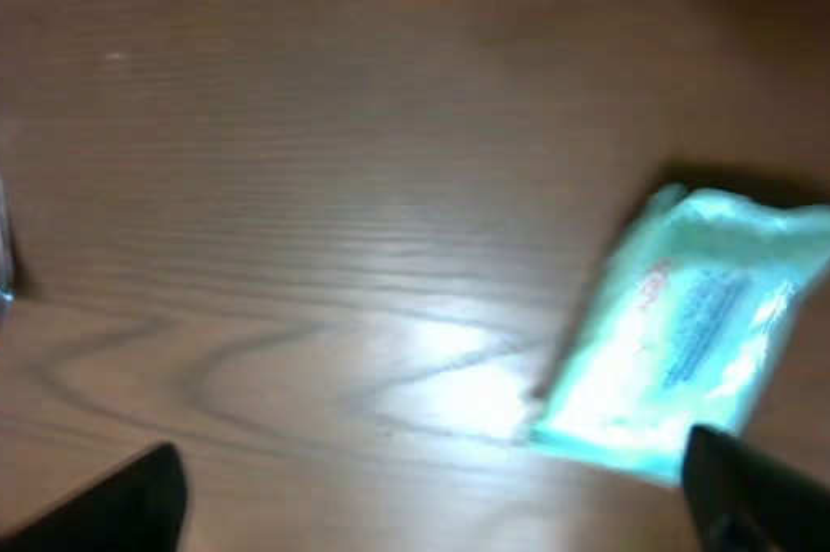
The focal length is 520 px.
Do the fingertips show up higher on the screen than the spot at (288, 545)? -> yes
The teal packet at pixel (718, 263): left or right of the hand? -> right
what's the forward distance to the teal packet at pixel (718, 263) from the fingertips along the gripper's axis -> around 10.1 cm
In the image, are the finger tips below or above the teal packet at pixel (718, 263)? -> below
